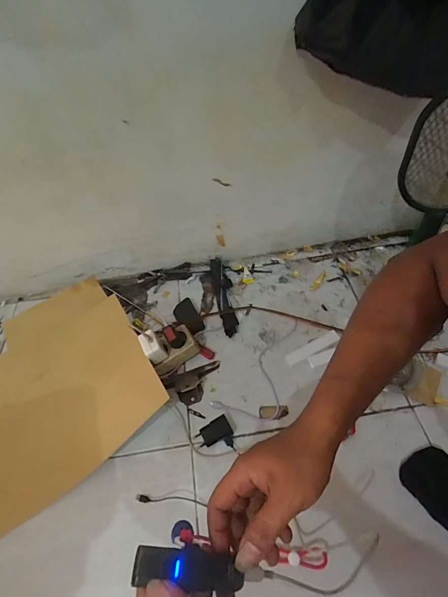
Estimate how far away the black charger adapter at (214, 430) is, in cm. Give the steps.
Edge pixels: (196, 435), (233, 435)
Physical size ≈ 6.5 cm
Size in pixels = 233 − 196 = 37 px
Focal length ≈ 340 px
Distance = focal length × physical size / size in pixels = 340 × 6.5 / 37 = 59.7 cm
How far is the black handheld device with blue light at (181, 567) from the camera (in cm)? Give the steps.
Edge pixels: (133, 564), (244, 576)
Physical size ≈ 8.7 cm
Size in pixels = √((244 − 133)² + (576 − 564)²) = 112 px
Distance = focal length × physical size / size in pixels = 340 × 8.7 / 112 = 26.4 cm
